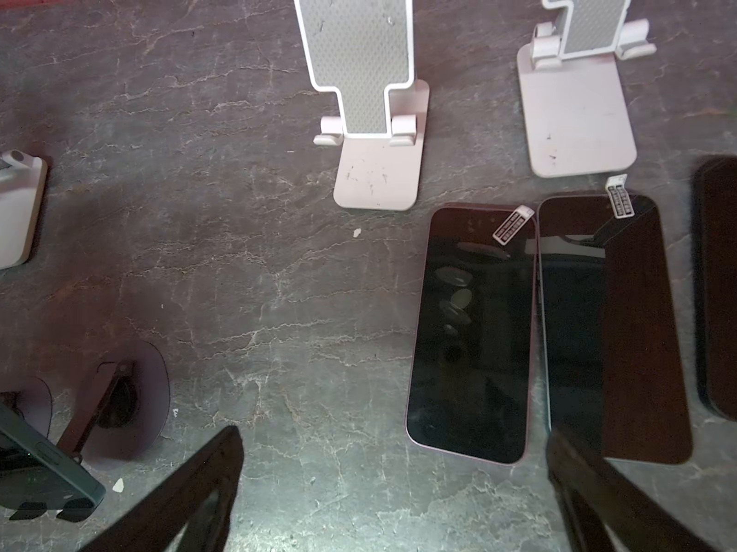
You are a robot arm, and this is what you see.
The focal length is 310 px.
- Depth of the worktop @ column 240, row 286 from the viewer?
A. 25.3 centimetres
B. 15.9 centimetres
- A
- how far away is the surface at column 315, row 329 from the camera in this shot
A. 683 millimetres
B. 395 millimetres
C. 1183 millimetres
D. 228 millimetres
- D
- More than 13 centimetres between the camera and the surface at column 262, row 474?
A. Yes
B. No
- A
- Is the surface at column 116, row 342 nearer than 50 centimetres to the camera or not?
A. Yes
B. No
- A
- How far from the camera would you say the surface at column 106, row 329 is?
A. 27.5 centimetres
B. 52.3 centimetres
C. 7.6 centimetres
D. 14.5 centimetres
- A
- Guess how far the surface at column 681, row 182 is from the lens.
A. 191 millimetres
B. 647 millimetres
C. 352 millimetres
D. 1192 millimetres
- A
